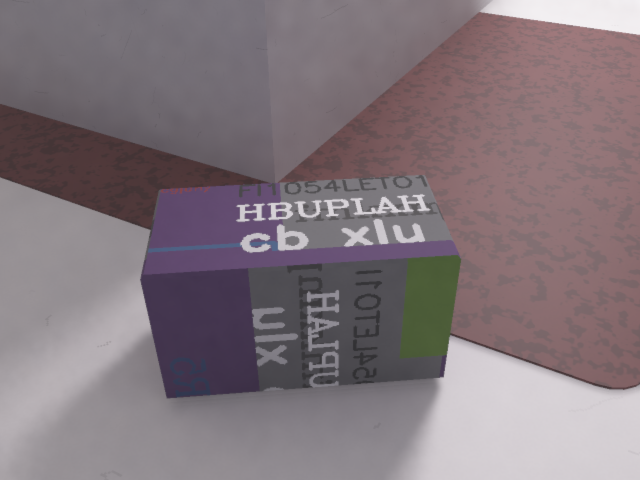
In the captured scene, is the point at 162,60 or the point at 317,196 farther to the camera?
the point at 162,60

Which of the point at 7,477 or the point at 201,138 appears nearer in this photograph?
the point at 7,477

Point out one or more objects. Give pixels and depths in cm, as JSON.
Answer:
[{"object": "box", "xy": [299, 285], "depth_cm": 16.3}]

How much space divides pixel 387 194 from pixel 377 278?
32 mm

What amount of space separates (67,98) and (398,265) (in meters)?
0.22

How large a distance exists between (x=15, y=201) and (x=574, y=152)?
246 mm

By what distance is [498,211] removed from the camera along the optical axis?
0.852ft

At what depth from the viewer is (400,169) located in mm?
288

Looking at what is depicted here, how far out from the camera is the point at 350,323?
0.567 ft

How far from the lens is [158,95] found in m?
0.29

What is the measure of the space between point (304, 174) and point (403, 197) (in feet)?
0.35

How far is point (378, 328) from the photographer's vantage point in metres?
0.17

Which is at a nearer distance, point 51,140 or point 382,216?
point 382,216

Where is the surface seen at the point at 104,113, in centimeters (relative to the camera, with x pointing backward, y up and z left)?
(-31.0, 6.0, 10.3)

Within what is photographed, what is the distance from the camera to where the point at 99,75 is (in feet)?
0.98

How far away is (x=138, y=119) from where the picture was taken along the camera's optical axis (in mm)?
300

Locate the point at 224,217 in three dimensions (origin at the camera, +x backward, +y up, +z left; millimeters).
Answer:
(-178, 6, 26)

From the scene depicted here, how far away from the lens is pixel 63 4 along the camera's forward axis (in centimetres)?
28.5
